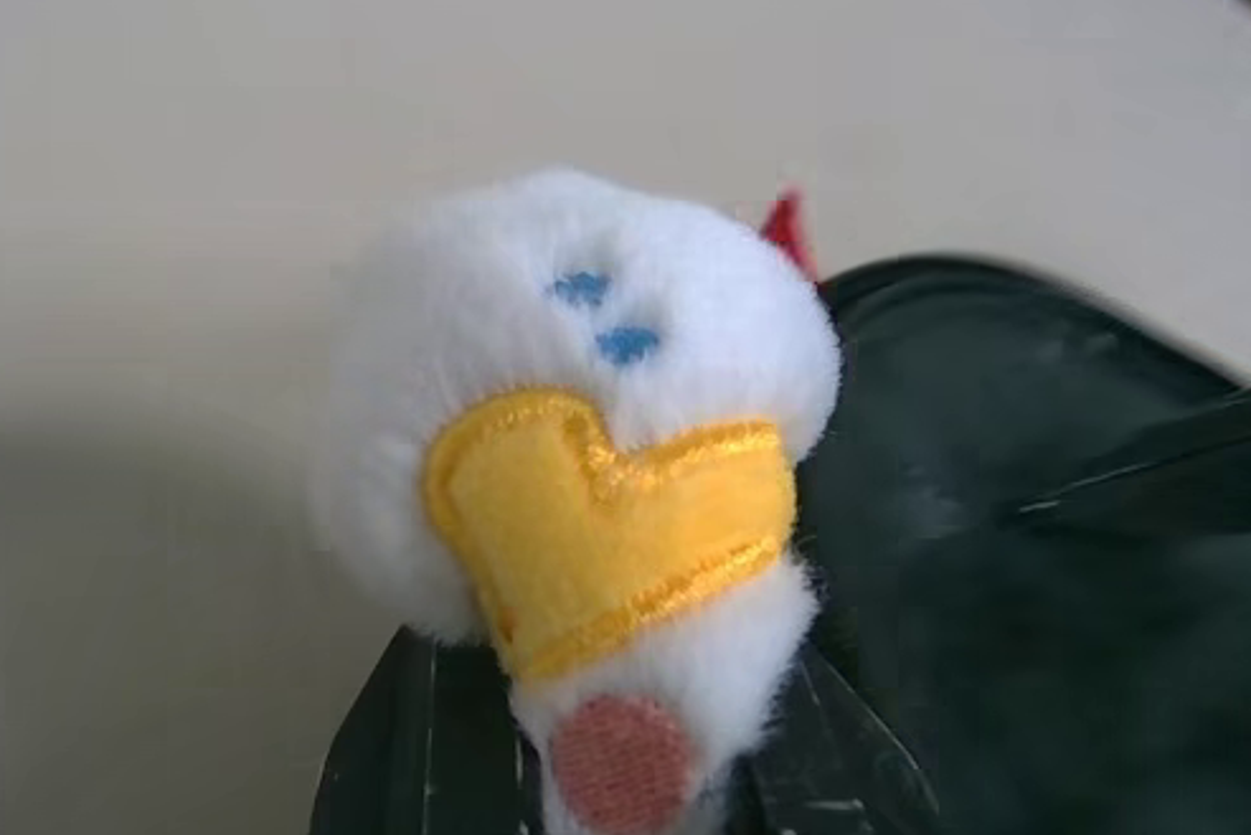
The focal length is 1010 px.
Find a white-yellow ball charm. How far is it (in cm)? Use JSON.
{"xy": [572, 425], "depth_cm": 6.4}
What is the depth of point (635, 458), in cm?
6.3
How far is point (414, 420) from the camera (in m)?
0.07
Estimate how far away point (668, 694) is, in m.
0.06
